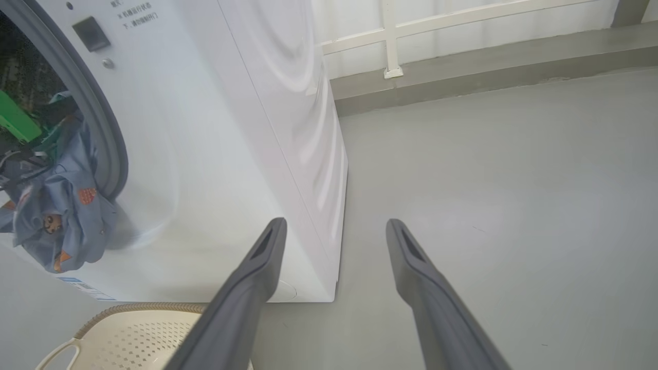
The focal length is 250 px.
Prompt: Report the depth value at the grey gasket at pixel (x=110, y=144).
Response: Roughly 0.258 m from the viewpoint.

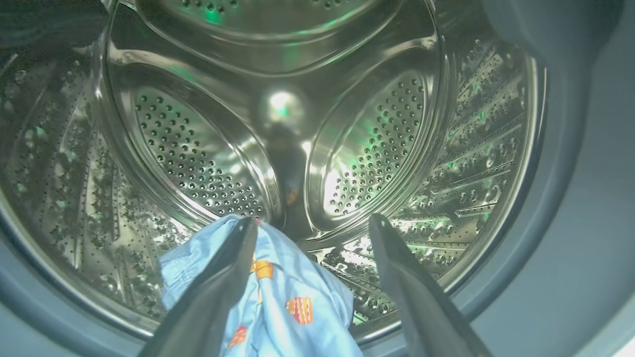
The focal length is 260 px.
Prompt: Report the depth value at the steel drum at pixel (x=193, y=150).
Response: Roughly 0.420 m from the viewpoint.

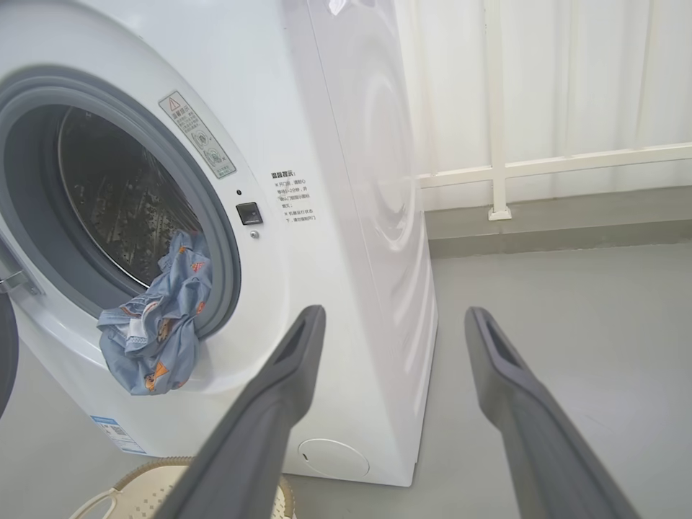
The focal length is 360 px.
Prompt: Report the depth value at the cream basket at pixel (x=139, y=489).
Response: Roughly 0.519 m from the viewpoint.

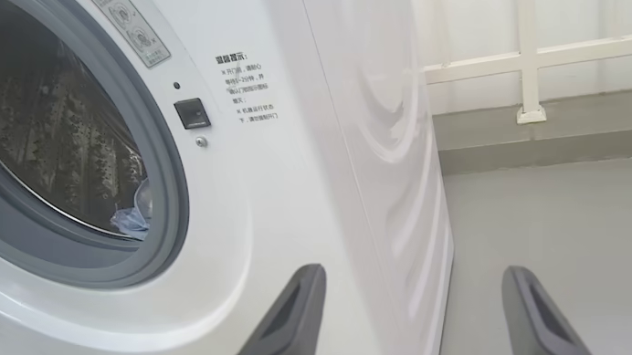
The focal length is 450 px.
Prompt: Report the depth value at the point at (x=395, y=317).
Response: Roughly 0.435 m from the viewpoint.

